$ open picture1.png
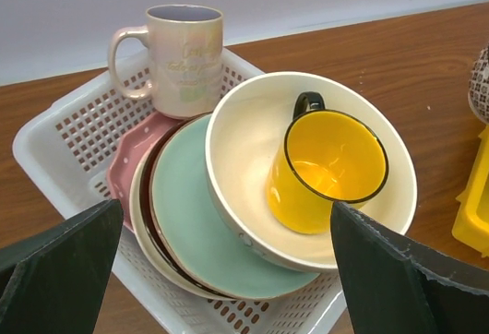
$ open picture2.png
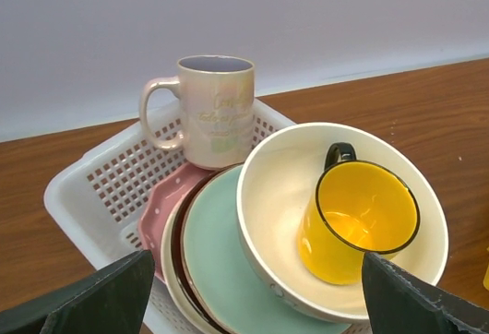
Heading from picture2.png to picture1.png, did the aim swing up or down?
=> down
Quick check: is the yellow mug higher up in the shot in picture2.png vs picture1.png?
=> no
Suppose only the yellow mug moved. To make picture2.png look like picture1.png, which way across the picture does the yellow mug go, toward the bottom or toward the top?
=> toward the top
